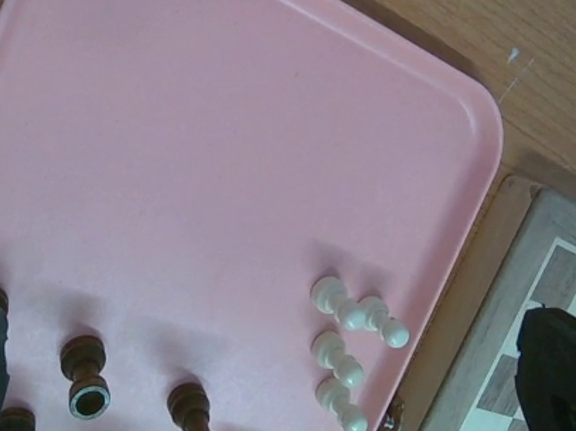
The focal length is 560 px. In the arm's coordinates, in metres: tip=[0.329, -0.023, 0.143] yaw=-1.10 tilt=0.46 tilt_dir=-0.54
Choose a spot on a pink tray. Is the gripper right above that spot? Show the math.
Pink tray: at (188, 136)
Going straight down, the gripper lands at: (133, 174)
Offset right in the image ≈ 0.022 m
Offset up in the image ≈ 0.013 m
Image right, in the arm's axes = (cos(yaw), sin(yaw)) = (cos(-1.10), sin(-1.10)) = (0.454, -0.891)
Image up, in the arm's axes = (-sin(yaw), cos(yaw)) = (0.891, 0.454)
Move = offset right * image right + offset up * image up = 0.022 * (0.454, -0.891) + 0.013 * (0.891, 0.454) = (0.022, -0.014) m
Target = tip + move = (0.329, -0.023) + (0.022, -0.014) = (0.351, -0.037) m
Distance to move = sqrt(0.022^2 + (-0.014)^2) = 0.026 m
Lined up (within 0.02 m)? 0.026 >= 0.02, so no
